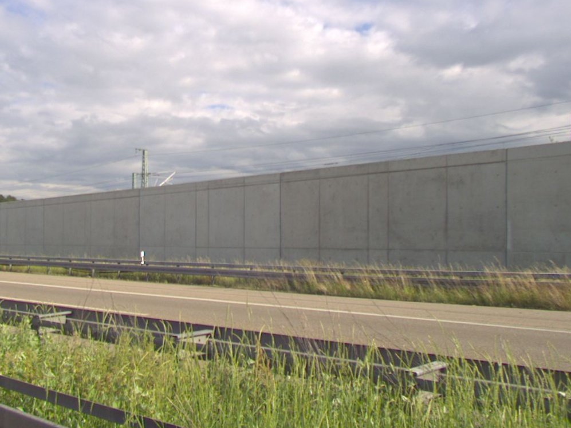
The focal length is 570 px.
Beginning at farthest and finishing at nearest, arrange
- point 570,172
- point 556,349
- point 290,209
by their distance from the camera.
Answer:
point 290,209, point 570,172, point 556,349

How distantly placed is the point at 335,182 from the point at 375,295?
8.84 metres

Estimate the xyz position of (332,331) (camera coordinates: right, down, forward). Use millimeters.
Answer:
(802, 2049, 10464)

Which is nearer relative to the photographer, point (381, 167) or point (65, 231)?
point (381, 167)

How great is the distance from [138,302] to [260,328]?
5.51 meters

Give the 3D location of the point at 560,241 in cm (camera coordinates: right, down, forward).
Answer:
(965, 100, 2254)

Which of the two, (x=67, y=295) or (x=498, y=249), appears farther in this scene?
(x=498, y=249)

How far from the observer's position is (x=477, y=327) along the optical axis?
11895 mm

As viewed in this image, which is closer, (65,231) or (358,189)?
(358,189)

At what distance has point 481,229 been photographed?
78.5ft

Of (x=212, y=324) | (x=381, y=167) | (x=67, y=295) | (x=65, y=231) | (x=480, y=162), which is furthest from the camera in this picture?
(x=65, y=231)

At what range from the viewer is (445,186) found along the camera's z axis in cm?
2470

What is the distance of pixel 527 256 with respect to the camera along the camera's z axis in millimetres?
23031

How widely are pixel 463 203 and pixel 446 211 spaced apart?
717mm

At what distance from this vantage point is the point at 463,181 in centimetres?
2436

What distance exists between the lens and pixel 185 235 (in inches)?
1252

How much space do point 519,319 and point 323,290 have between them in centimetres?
784

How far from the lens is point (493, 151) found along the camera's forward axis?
23.8 m

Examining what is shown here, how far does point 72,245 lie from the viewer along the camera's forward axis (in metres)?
37.1

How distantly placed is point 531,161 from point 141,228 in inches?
814

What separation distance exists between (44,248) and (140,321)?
3130cm

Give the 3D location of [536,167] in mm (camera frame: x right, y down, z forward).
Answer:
(9029, -1624, 23085)

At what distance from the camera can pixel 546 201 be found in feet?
74.9
